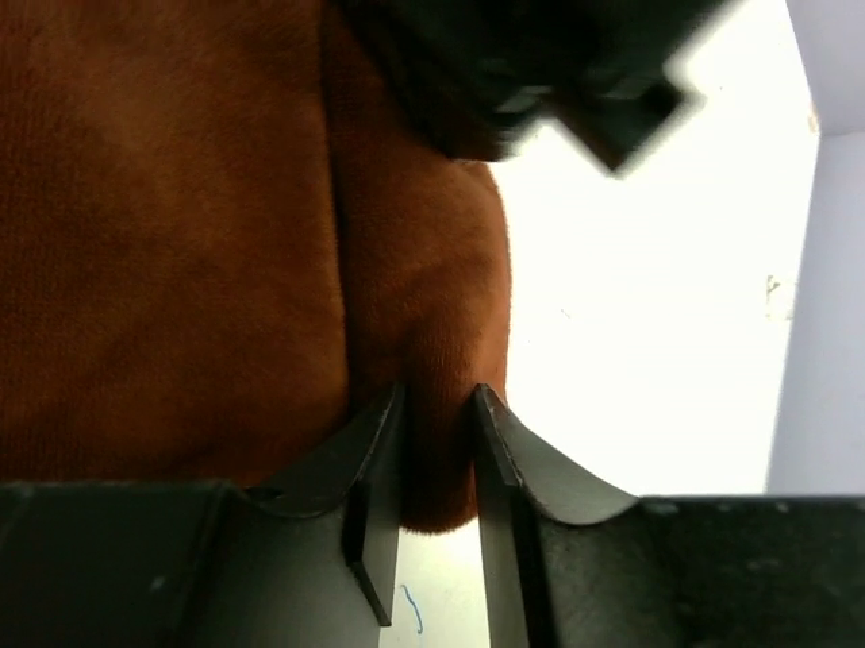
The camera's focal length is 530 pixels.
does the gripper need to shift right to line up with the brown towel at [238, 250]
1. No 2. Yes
1

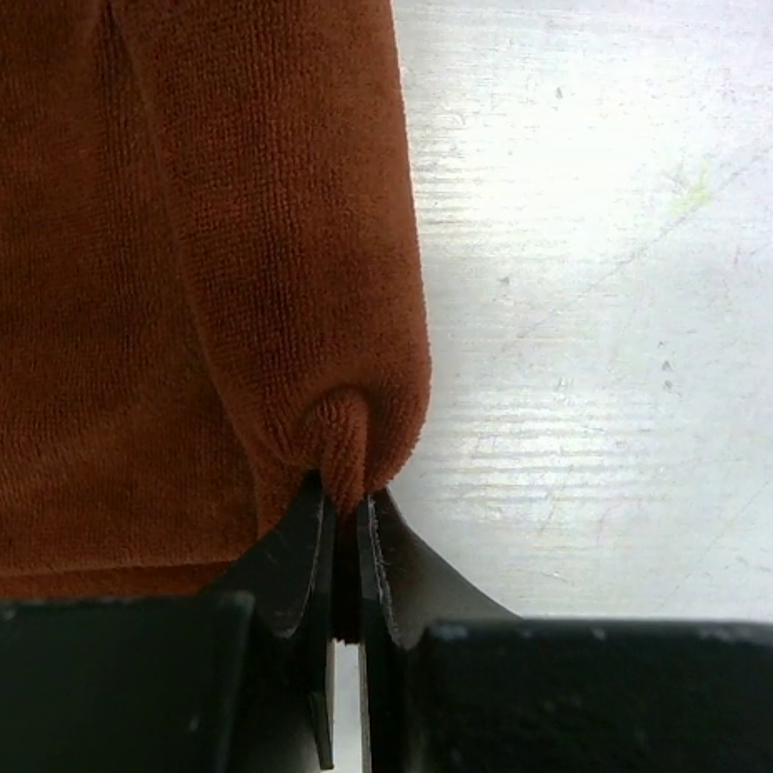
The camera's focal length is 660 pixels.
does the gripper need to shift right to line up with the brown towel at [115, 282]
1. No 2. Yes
1

